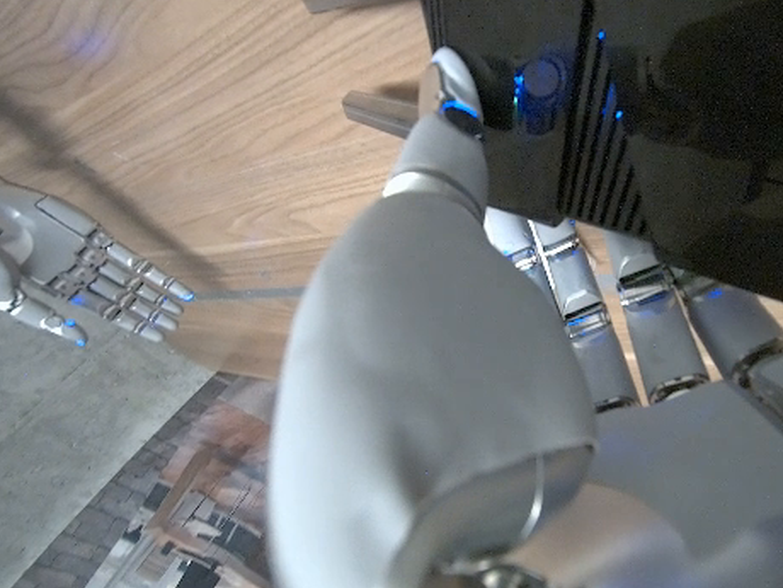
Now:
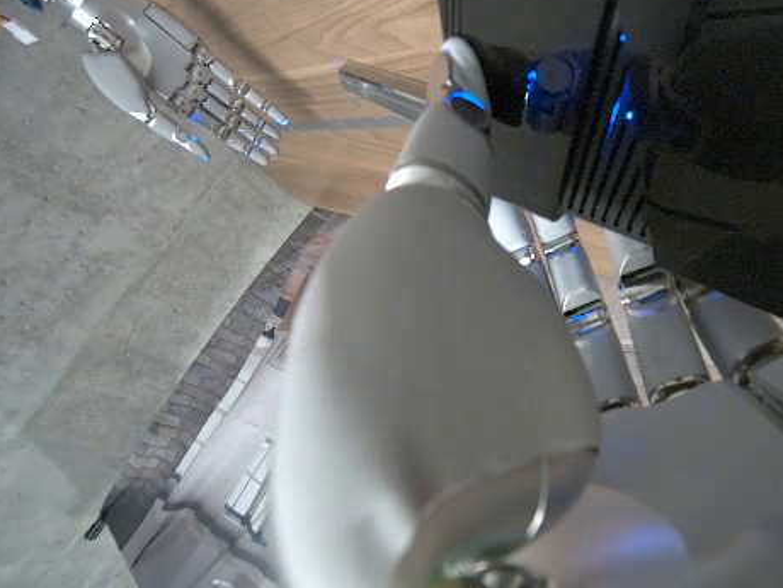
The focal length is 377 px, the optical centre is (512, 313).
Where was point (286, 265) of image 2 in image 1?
[172, 442]
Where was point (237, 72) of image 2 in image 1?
[139, 251]
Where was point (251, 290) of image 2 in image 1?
[117, 479]
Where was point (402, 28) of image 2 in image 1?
[312, 216]
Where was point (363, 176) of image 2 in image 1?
[274, 340]
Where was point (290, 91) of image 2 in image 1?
[198, 265]
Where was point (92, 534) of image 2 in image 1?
out of view
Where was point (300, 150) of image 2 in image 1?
[206, 318]
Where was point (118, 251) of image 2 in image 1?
out of view
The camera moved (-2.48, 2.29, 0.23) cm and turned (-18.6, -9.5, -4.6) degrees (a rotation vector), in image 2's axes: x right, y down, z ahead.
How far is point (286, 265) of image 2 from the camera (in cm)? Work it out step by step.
Match in image 1: (172, 442)
Lens distortion: small, but non-square pixels can throw off triangulation
Depth ~ 96.9 cm
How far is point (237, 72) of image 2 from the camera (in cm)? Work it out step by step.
Match in image 1: (139, 251)
Lens distortion: small, but non-square pixels can throw off triangulation
Depth ~ 61.1 cm
